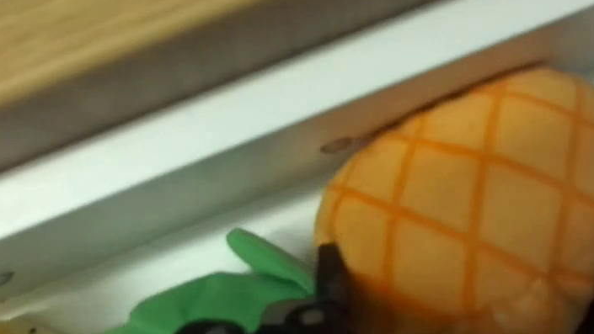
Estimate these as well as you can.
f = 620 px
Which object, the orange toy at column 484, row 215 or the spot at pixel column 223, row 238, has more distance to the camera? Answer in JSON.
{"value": "spot at pixel column 223, row 238"}
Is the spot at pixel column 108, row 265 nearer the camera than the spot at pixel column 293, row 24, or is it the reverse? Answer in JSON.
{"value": "spot at pixel column 293, row 24"}
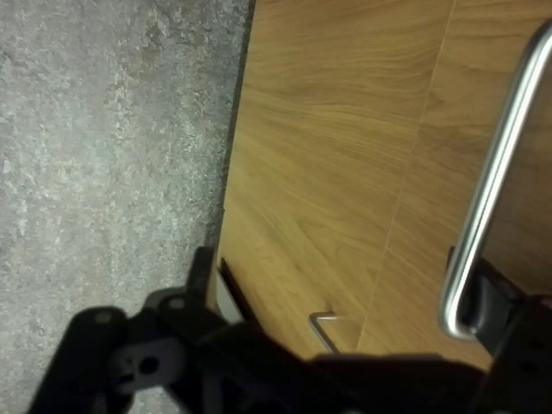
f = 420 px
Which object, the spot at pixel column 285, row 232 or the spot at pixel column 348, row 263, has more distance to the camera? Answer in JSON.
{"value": "spot at pixel column 285, row 232"}
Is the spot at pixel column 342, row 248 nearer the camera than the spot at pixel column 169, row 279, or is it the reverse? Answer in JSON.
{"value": "spot at pixel column 342, row 248"}
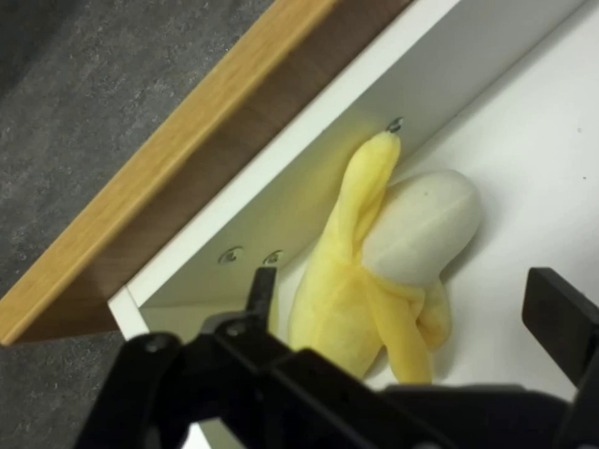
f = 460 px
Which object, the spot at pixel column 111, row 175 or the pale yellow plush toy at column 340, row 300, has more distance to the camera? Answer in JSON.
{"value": "spot at pixel column 111, row 175"}
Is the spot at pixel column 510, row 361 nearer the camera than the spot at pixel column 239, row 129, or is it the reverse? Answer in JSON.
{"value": "spot at pixel column 239, row 129"}
